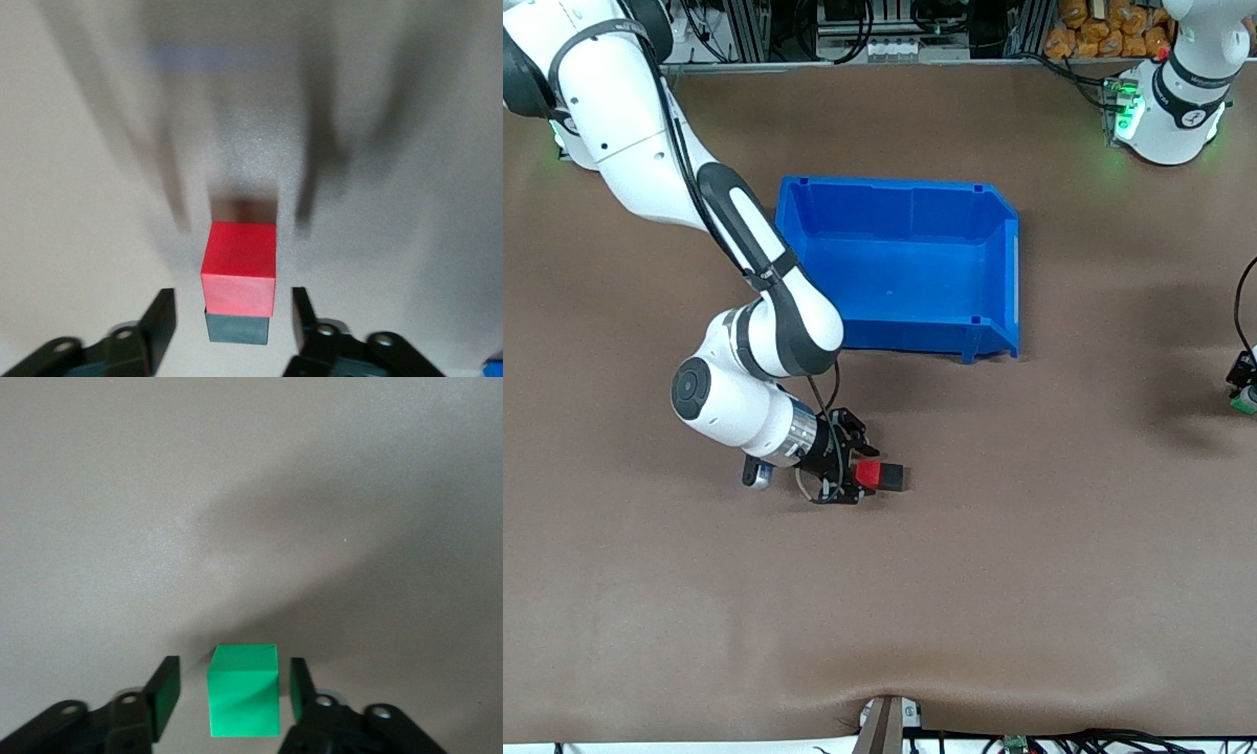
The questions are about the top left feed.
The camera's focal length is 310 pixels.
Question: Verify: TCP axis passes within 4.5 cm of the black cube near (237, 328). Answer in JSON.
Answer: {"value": true}

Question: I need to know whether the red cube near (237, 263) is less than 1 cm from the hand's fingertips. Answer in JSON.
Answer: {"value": false}

